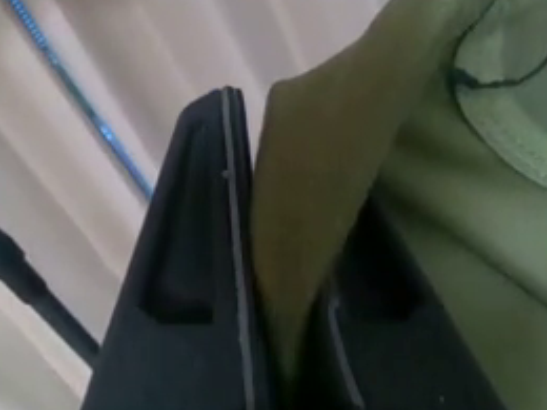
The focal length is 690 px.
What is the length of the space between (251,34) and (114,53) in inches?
6.94

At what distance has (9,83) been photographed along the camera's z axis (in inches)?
30.18

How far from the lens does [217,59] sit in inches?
33.87

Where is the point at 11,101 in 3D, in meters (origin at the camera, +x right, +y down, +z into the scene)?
(-0.319, -0.125, 0.793)

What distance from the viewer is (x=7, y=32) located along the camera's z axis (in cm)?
70.6

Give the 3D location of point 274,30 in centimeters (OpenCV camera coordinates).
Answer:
(-0.1, -22.6, 87.0)

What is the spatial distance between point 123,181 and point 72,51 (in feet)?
0.667

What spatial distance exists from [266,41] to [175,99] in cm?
14.4

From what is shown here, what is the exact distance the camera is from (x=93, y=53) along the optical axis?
75.8 centimetres

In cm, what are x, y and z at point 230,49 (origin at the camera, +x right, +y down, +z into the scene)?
(-5.6, -19.7, 84.5)

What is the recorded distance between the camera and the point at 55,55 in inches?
29.36

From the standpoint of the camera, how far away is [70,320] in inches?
25.71

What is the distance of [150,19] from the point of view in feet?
2.660

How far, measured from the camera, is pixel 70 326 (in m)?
0.656

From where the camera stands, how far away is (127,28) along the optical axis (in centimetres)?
79.6
